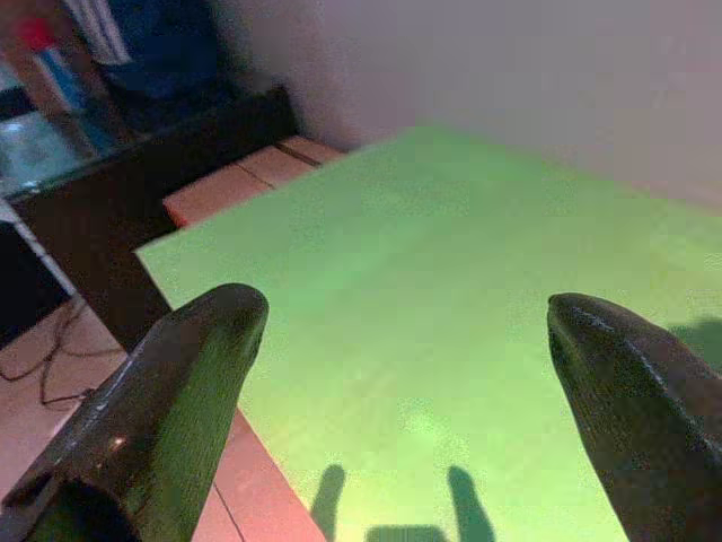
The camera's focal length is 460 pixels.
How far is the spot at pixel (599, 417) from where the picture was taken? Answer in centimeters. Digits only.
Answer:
8.0
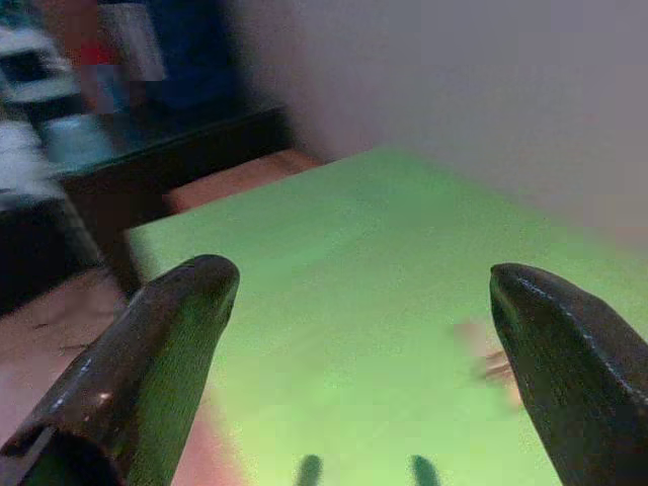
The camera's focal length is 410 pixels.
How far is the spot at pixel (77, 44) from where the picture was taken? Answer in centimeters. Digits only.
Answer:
93.5
